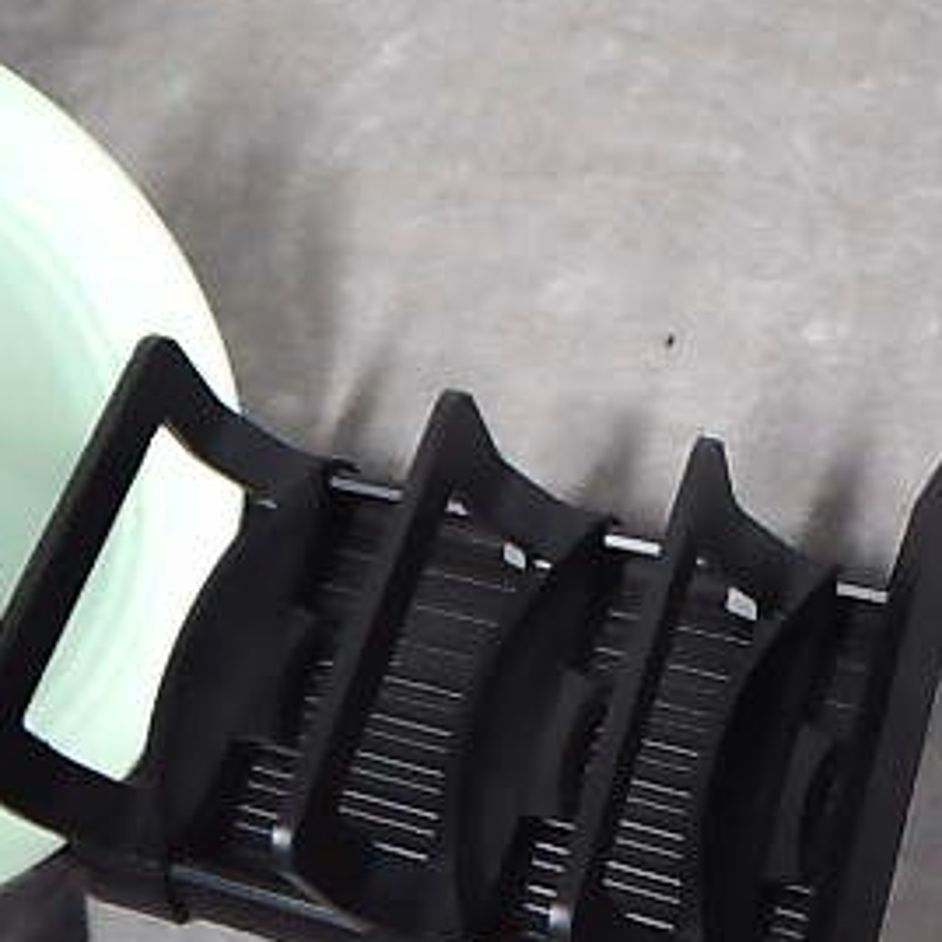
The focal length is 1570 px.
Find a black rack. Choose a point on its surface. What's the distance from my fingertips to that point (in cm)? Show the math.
Where the fingertips would meet: at (541, 910), depth ≈ 12.3 cm
Black rack: at (488, 747), depth ≈ 34.5 cm
Ahead = object depth − fingertip depth = 34.5 − 12.3 = 22.2 cm
Right of the fingertips ≈ -1.0 cm
Down from the fingertips ≈ 1.8 cm
Straight-line distance = √(ahead² + right² + down²) = √(22.2² + (-1.0)² + 1.8²) = 22.3 cm
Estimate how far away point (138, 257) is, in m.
0.383
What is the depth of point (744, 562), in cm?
33.7
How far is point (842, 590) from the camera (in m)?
0.354
